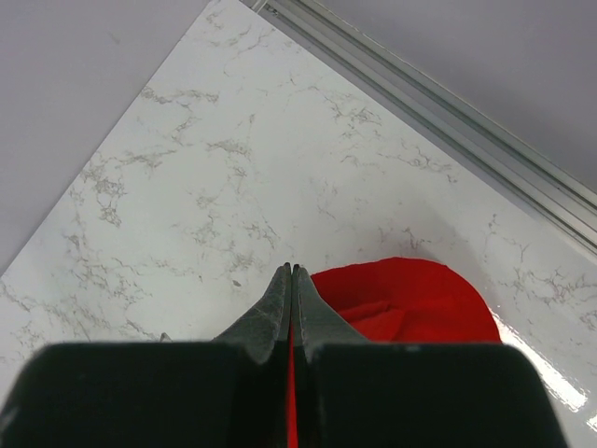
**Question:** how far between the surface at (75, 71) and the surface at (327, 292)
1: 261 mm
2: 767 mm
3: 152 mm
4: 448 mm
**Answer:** 4

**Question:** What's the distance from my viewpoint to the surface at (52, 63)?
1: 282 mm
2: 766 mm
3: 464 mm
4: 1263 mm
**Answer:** 3

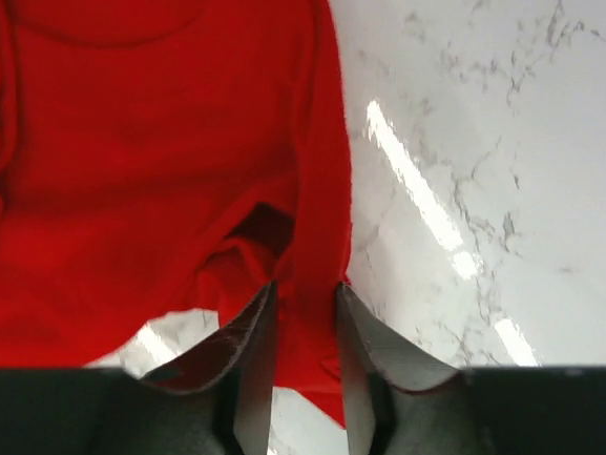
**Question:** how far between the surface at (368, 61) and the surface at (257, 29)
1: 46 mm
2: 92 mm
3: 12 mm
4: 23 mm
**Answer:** 1

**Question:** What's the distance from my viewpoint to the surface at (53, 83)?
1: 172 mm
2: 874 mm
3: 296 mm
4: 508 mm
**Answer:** 1

